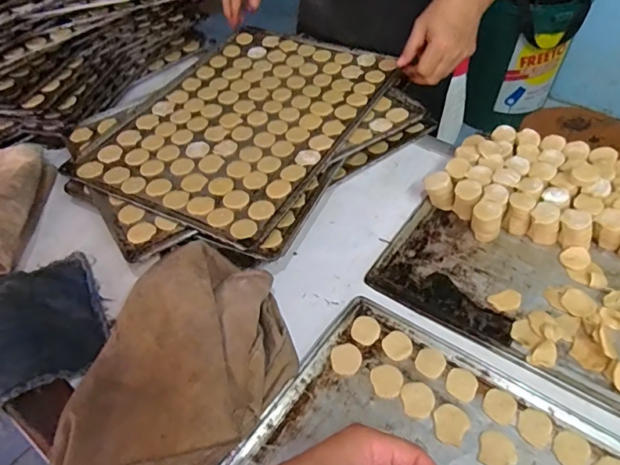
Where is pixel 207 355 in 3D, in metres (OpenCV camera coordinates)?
(-0.100, 0.119, 0.443)

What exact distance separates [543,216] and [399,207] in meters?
0.173

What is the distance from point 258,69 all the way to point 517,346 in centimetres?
58.7

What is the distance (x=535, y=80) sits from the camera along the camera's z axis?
5.755 feet

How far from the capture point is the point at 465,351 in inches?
17.97

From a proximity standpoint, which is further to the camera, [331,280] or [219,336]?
[331,280]

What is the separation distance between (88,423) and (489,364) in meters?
0.378

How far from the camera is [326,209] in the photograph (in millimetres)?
613

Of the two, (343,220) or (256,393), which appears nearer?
(256,393)

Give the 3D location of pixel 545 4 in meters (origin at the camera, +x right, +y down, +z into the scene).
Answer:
(0.799, -0.774, 1.527)

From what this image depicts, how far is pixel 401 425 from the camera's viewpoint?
1.353 feet

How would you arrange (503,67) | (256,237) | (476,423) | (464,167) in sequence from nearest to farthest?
(476,423) < (256,237) < (464,167) < (503,67)

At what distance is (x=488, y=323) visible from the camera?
480 mm

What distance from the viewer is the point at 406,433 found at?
40.9 centimetres

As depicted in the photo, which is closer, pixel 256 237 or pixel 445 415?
pixel 445 415

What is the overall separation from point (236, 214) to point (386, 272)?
190mm

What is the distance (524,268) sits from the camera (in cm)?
52.5

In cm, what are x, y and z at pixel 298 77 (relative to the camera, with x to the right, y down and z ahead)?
(-1.8, -25.3, 74.5)

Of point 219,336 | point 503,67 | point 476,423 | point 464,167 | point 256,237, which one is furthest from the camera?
point 503,67

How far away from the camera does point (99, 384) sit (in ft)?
1.438

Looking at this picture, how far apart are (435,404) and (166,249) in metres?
0.336

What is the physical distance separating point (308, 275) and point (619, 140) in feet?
3.122

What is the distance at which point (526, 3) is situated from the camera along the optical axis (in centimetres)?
152.7
